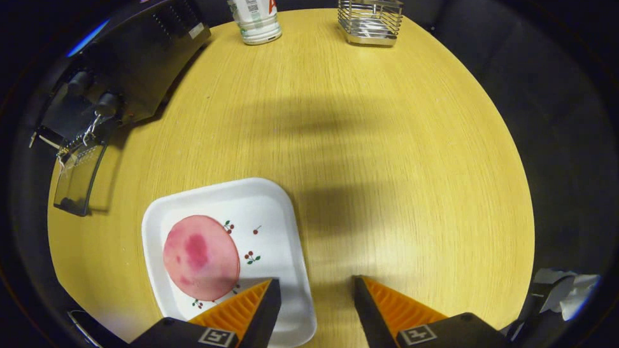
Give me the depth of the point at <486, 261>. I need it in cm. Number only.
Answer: 12.0
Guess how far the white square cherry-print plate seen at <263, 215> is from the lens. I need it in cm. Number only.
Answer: 15.8
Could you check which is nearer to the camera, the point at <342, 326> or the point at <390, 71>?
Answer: point at <342, 326>
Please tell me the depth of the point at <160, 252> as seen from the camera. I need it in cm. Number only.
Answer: 15.5
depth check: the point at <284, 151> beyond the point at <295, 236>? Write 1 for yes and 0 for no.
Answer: 1
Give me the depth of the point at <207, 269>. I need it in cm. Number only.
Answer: 14.7
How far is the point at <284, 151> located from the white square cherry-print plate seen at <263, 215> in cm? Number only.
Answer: 6.4
